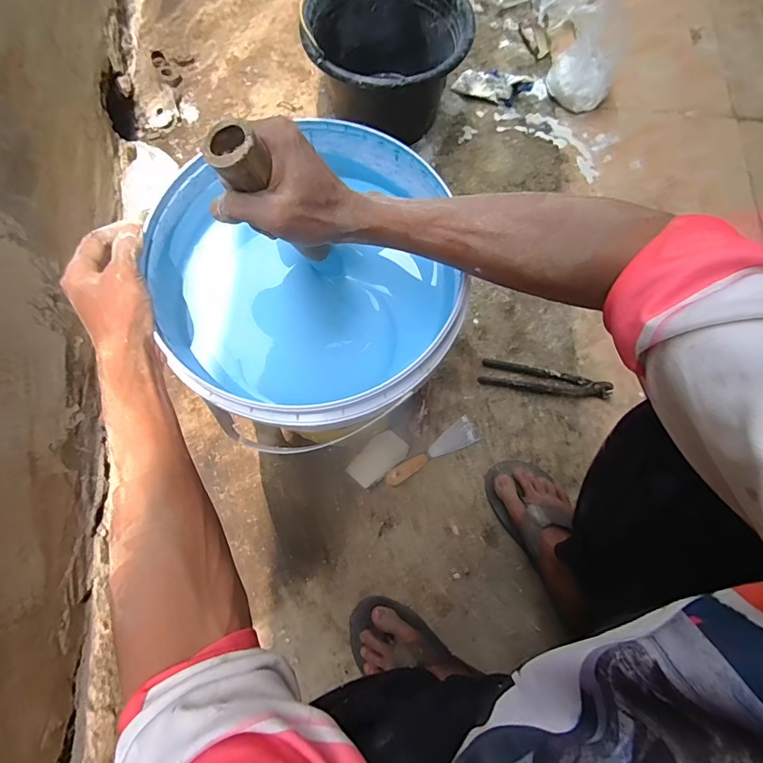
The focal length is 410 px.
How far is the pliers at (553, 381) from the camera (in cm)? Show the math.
Opposite edges: (483, 367), (613, 389)
Real size across the line of sight ≈ 23.1 cm
Size in pixels = sqrt((613 - 483)^2 + (389 - 367)^2) = 132 px
Distance from the camera = focal length * real size / size in pixels = 410 * 23.1 / 132 = 71.8 cm
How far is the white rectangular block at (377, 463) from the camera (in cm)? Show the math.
Opposite edges: (356, 482), (400, 437)
Real size across the line of sight ≈ 10.5 cm
Size in pixels = sqrt((400 - 356)^2 + (482 - 437)^2) = 63 px
Distance from the camera = focal length * real size / size in pixels = 410 * 10.5 / 63 = 68.3 cm
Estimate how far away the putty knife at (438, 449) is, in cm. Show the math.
Opposite edges: (391, 486), (474, 424)
Real size across the line of sight ≈ 17.1 cm
Size in pixels = sqrt((474 - 391)^2 + (486 - 424)^2) = 104 px
Distance from the camera = focal length * real size / size in pixels = 410 * 17.1 / 104 = 67.4 cm
